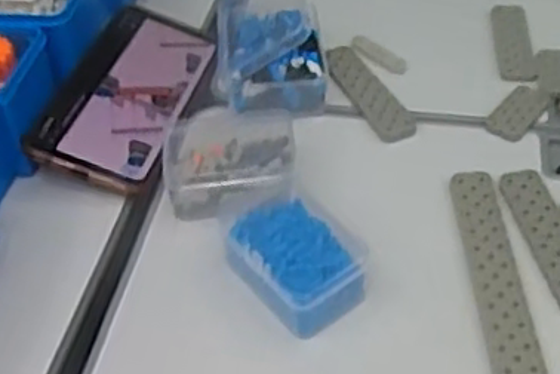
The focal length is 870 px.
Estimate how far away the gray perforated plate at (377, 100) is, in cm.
58.3
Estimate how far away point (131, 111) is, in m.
0.554
